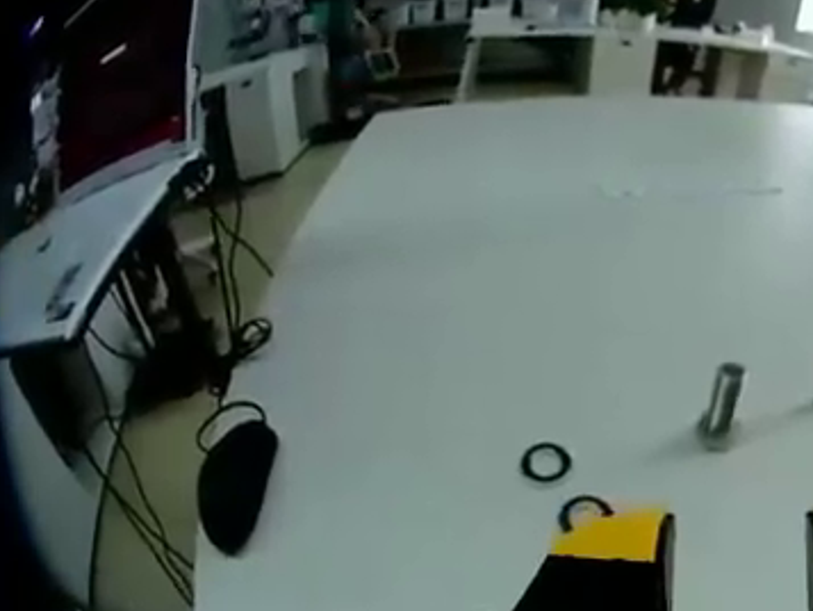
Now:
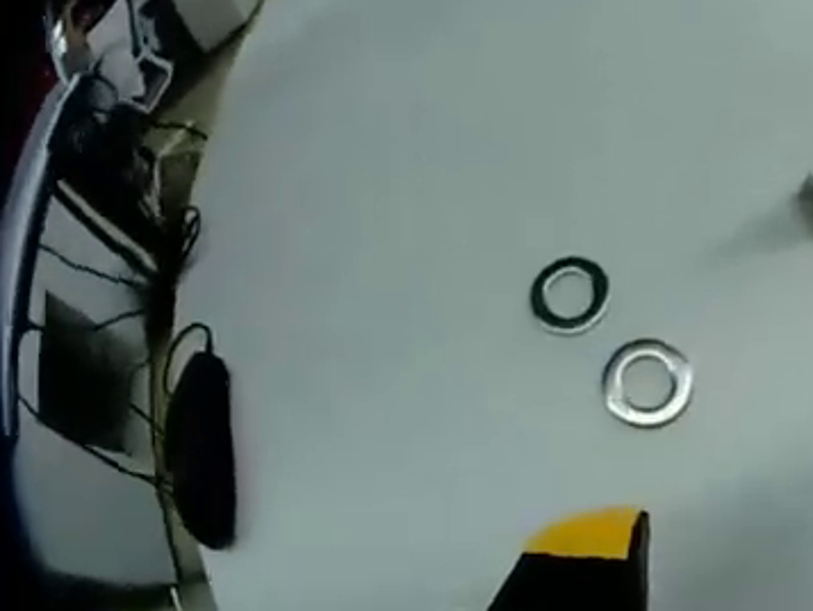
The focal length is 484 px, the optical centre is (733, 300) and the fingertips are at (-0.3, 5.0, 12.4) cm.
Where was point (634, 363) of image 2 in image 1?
[580, 510]
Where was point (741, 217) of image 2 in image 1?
[660, 432]
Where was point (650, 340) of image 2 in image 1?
[592, 498]
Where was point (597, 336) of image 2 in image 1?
[562, 489]
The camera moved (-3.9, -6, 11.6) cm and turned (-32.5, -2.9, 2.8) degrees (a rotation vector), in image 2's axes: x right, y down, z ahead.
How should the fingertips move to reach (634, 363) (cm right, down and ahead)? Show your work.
Same point in image 1: (580, 510)
Lens distortion: too large to triangulate
Depth by eye ≈ 19.6 cm
Right of the camera = (x − centre x) × depth / focal length = (634 − 733) × 19.6 / 484 = -4.0 cm
Down from the camera = (y − centre y) × depth / focal length = (363 − 300) × 19.6 / 484 = 2.6 cm
From the fingertips = (right, down, depth) − fingertips = (-4.0, 2.6, 19.6) − (-0.3, 5.0, 12.4) = (-3.7, -2.4, 7.2) cm
Between the fingers? no
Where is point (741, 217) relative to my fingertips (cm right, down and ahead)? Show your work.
Same point in image 1: (660, 432)
Lens distortion: too large to triangulate
Depth by eye ≈ 22.7 cm
Right of the camera = (x − centre x) × depth / focal length = (741 − 733) × 22.7 / 484 = 0.4 cm
Down from the camera = (y − centre y) × depth / focal length = (217 − 300) × 22.7 / 484 = -3.9 cm
From the fingertips = (right, down, depth) − fingertips = (0.4, -3.9, 22.7) − (-0.3, 5.0, 12.4) = (0.7, -8.9, 10.3) cm
Between the fingers? no
